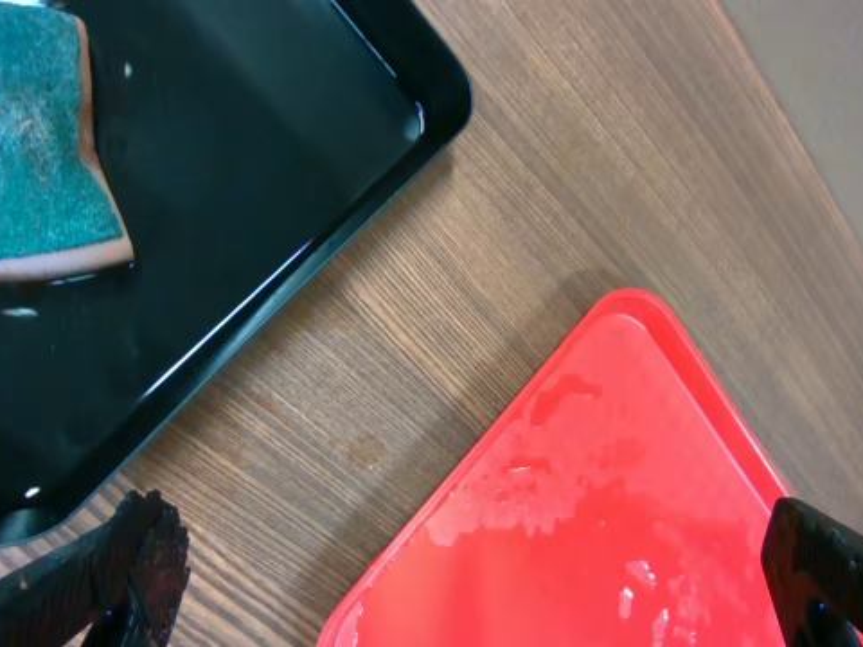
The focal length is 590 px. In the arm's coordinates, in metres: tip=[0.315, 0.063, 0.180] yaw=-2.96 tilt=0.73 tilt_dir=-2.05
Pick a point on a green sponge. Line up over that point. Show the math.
Green sponge: pixel (15, 144)
Where the gripper would land: (262, 433)
Error right in the picture ≈ -0.092 m
Error up in the picture ≈ 0.104 m
Picture right, in the arm's axes = (cos(yaw), sin(yaw)) = (cos(-2.96), sin(-2.96)) = (-0.984, -0.181)
Picture up, in the arm's axes = (-sin(yaw), cos(yaw)) = (0.181, -0.984)
Move = error right × picture right + error up × picture up = -0.092 × (-0.984, -0.181) + 0.104 × (0.181, -0.984) = (0.109, -0.086) m
New position = tip + move = (0.315, 0.063) + (0.109, -0.086) = (0.424, -0.023) m
Length of the move = √(0.109² + (-0.086)²) = 0.139 m
Already lined up (within 0.02 m)? 0.139 ≥ 0.02, so no
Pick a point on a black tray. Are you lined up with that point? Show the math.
Black tray: pixel (240, 171)
Where the gripper would land: (262, 433)
Error right in the picture ≈ -0.016 m
Error up in the picture ≈ 0.119 m
Picture right, in the arm's axes = (cos(yaw), sin(yaw)) = (cos(-2.96), sin(-2.96)) = (-0.984, -0.181)
Picture up, in the arm's axes = (-sin(yaw), cos(yaw)) = (0.181, -0.984)
Move = error right × picture right + error up × picture up = -0.016 × (-0.984, -0.181) + 0.119 × (0.181, -0.984) = (0.037, -0.114) m
New position = tip + move = (0.315, 0.063) + (0.037, -0.114) = (0.352, -0.051) m
Length of the move = √(0.037² + (-0.114)²) = 0.120 m
Lined up (within 0.02 m)? 0.120 ≥ 0.02, so no
